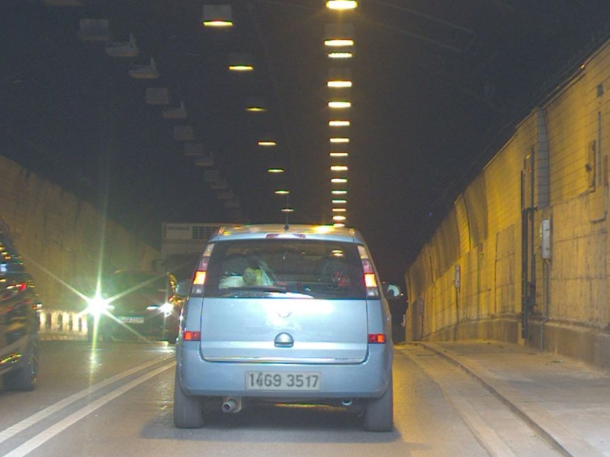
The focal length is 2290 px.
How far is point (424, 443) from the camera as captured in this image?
16900mm

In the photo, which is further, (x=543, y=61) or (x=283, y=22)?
(x=283, y=22)

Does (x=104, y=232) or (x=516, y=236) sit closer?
(x=516, y=236)

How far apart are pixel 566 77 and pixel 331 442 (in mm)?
17239

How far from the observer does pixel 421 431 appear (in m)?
18.0

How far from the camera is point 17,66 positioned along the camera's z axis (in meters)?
38.0

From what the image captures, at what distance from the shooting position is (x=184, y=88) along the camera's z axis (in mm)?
47482

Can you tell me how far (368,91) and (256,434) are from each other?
29987 mm

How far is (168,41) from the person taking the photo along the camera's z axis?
134 feet

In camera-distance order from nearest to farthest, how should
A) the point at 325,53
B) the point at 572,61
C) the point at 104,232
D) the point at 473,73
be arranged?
the point at 572,61 → the point at 473,73 → the point at 325,53 → the point at 104,232

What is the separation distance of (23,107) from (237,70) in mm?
5444

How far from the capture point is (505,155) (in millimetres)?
46762

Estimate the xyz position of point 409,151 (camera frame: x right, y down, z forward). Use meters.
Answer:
(2.66, -1.94, 58.49)

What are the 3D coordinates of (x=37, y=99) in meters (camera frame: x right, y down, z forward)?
(-5.00, -2.40, 42.85)

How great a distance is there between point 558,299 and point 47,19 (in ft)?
28.8

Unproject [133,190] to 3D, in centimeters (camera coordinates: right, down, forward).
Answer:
(-481, -108, 6436)

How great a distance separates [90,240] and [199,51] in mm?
17086

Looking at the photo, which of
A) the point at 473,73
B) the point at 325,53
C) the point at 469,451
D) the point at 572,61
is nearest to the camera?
the point at 469,451

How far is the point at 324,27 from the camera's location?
3780 cm

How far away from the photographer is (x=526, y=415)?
1950 centimetres

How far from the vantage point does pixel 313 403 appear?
1652 centimetres

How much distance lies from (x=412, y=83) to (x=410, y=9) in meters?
11.6
